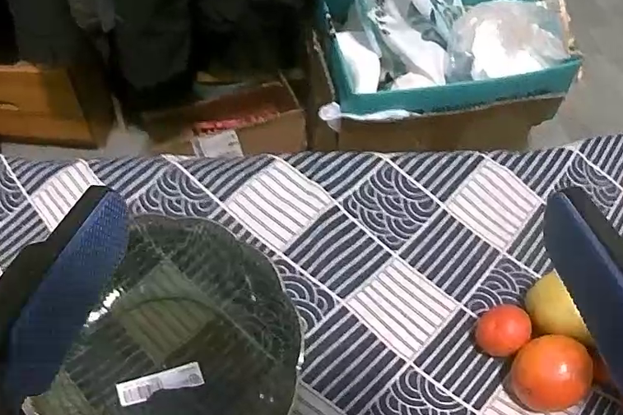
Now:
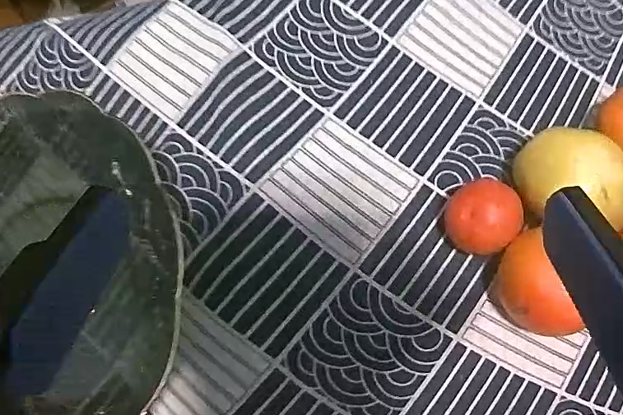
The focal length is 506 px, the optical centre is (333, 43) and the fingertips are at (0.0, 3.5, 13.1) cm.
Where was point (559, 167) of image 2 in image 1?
[558, 296]
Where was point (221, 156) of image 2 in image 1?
[318, 279]
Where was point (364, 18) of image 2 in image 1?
[423, 187]
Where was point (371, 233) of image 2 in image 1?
[422, 339]
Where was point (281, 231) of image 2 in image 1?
[359, 333]
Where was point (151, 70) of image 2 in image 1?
[262, 211]
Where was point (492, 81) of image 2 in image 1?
[513, 238]
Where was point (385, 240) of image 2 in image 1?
[432, 344]
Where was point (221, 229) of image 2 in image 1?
[317, 330]
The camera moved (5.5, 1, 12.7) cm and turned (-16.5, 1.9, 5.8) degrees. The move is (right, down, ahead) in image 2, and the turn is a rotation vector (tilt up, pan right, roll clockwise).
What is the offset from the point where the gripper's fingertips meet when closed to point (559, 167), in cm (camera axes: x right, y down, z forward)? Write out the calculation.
Same point in image 1: (558, 296)
Lens distortion: too large to triangulate
Depth ≈ 25.6 cm
Right of the camera ≈ 12.6 cm
Down from the camera ≈ 6.9 cm
From the fingertips = (right, down, depth) − fingertips = (12.6, 6.9, 25.6) − (0.0, 3.5, 13.1) = (12.6, 3.4, 12.5) cm
Between the fingers? no
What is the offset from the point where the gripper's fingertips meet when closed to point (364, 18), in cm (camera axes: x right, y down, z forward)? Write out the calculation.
Same point in image 1: (423, 187)
Lens distortion: too large to triangulate
Depth ≈ 36.2 cm
Right of the camera = (x − centre x) × depth ÷ focal length = (364 − 333) × 36.2 ÷ 506 = 2.2 cm
Down from the camera = (y − centre y) × depth ÷ focal length = (18 − 43) × 36.2 ÷ 506 = -1.8 cm
From the fingertips = (right, down, depth) − fingertips = (2.2, -1.8, 36.2) − (0.0, 3.5, 13.1) = (2.2, -5.3, 23.1) cm
Between the fingers? no
